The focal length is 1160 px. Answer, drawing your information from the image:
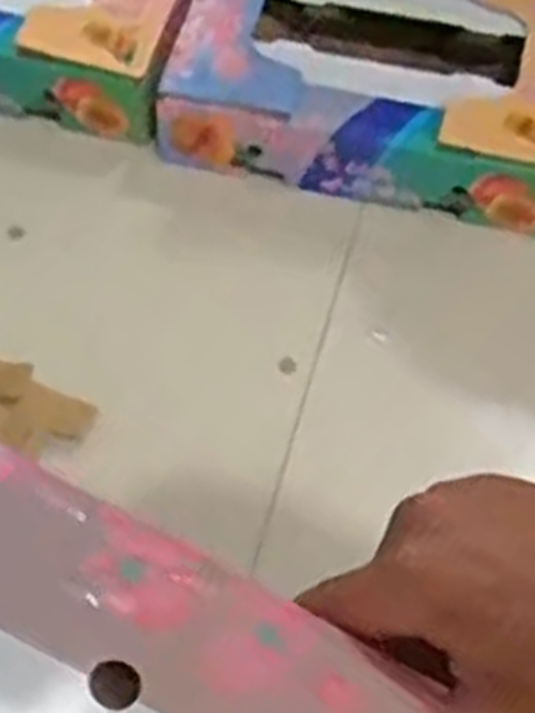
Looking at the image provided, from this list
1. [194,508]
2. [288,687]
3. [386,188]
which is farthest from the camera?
[386,188]

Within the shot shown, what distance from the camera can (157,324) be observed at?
44.19 inches

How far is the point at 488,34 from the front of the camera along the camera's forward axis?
3.981ft

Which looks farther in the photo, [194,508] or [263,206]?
[263,206]

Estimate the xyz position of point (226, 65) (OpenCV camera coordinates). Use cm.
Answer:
(-4.1, -27.6, 116.7)

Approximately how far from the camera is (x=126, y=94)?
3.802 ft

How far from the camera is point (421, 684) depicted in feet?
1.131

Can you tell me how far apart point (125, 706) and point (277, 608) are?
0.058 meters

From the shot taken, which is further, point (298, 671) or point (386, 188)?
point (386, 188)

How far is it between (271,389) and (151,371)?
11.8 centimetres

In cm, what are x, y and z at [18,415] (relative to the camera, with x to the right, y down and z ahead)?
(-21.6, 5.2, 99.4)

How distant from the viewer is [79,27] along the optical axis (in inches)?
45.47

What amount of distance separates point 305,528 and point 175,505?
123 mm

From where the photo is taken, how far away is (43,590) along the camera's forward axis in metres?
0.325

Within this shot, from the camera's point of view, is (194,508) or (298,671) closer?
(298,671)

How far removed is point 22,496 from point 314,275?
32.44 inches

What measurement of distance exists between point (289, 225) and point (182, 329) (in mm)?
153

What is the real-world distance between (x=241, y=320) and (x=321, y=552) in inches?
10.88

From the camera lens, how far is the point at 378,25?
1227 mm

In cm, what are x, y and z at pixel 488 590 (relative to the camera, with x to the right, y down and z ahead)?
(6.4, 6.8, 33.3)

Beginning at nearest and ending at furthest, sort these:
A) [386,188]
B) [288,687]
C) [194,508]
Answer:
[288,687] < [194,508] < [386,188]

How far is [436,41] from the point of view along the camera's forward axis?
1215 millimetres

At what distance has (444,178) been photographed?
1.152m
